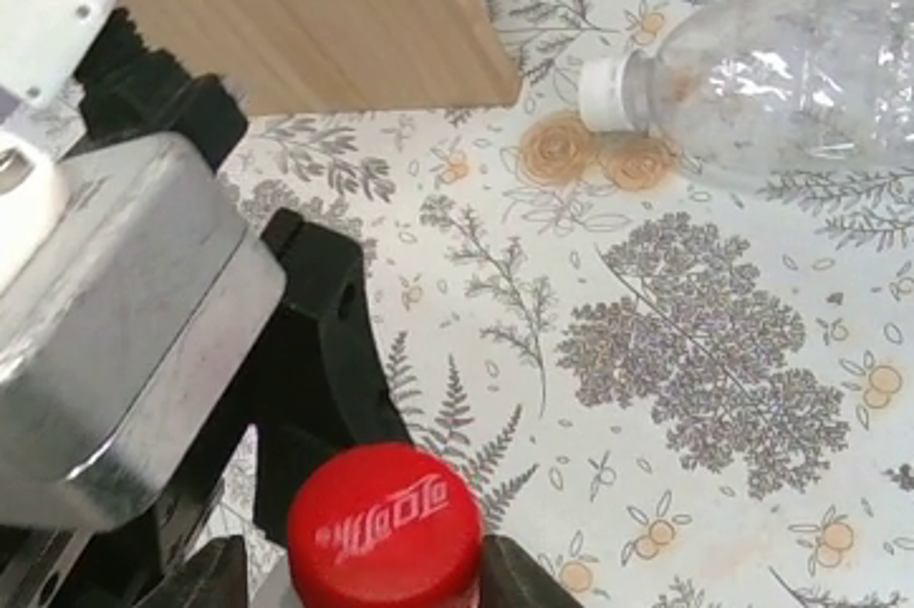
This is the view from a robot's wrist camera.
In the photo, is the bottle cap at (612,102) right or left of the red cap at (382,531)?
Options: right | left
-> right
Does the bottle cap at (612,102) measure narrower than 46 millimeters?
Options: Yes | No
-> Yes
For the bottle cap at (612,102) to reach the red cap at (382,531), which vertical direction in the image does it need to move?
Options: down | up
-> down
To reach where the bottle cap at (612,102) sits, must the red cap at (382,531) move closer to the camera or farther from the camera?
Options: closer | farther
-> farther
